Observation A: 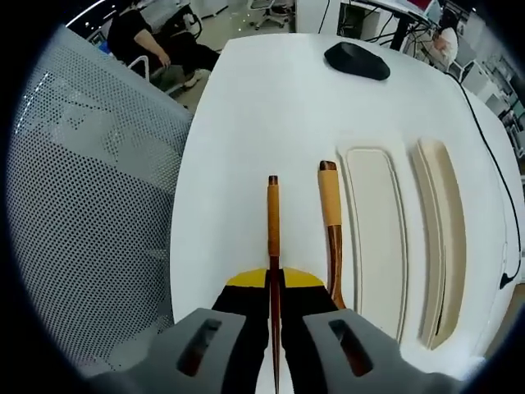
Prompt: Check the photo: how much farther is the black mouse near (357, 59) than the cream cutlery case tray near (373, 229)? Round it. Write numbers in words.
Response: Four centimetres

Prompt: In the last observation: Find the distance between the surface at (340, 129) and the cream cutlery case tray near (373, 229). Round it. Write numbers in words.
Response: Ten centimetres

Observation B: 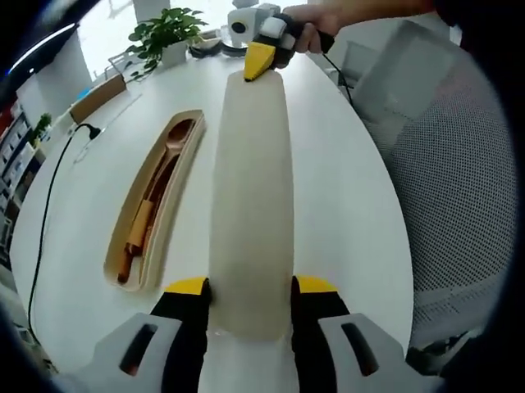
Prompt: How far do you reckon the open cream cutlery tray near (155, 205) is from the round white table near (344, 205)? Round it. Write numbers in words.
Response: Nineteen centimetres

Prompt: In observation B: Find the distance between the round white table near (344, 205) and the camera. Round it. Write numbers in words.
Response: Sixteen centimetres

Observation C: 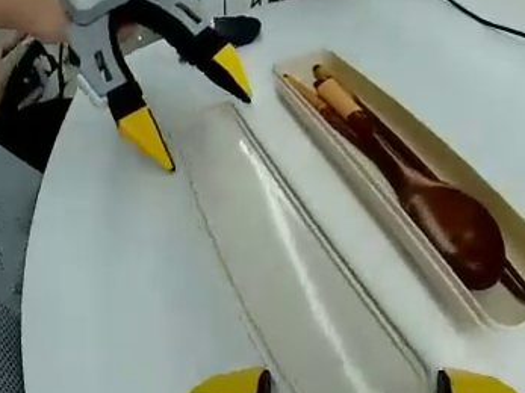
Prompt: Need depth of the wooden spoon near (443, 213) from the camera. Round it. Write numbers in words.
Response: Twelve centimetres

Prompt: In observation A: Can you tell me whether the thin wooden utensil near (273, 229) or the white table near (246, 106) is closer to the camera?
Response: The thin wooden utensil

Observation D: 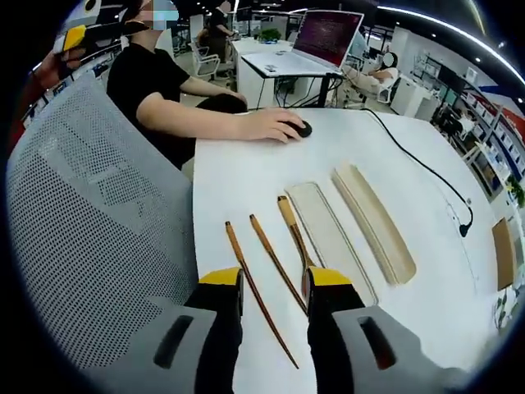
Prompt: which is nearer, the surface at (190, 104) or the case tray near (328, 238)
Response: The case tray near (328, 238)

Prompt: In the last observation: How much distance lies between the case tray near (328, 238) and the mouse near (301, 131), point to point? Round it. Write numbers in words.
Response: Twenty-four centimetres

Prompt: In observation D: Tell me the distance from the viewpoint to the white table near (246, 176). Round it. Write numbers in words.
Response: Thirty-one centimetres

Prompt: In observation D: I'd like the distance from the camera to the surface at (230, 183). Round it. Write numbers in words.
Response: Thirty centimetres

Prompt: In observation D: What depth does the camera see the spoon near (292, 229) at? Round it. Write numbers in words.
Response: Twenty-five centimetres

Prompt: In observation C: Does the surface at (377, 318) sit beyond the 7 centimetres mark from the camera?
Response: Yes

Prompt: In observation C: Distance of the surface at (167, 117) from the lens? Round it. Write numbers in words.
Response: Twenty-seven centimetres

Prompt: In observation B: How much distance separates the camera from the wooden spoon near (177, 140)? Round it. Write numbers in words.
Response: Nineteen centimetres

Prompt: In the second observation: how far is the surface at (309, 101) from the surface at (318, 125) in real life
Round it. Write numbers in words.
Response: Nine centimetres

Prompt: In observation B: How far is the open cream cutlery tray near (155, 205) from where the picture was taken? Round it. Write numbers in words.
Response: Fifteen centimetres

